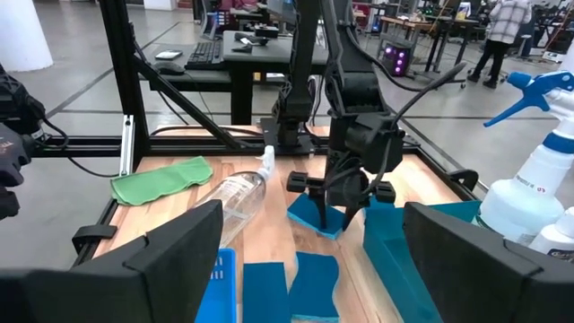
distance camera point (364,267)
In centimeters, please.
Approximately 47.6 centimeters.
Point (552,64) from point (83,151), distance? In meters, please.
Approximately 7.253 meters.
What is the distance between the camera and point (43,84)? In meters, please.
Approximately 3.493 meters.
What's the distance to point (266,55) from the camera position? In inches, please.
Approximately 44.5 inches.
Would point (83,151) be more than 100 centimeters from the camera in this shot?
No.
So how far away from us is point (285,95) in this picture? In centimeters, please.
Approximately 67.6 centimeters.
